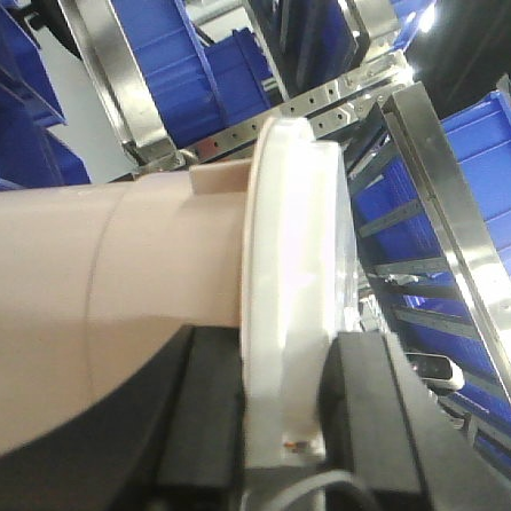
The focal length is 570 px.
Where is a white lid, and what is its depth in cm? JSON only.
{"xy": [300, 257], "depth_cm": 10.6}
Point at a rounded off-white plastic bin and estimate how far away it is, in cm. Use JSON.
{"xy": [55, 289], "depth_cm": 13.1}
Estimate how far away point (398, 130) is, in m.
1.00
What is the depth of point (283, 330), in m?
0.10
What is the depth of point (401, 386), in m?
0.10
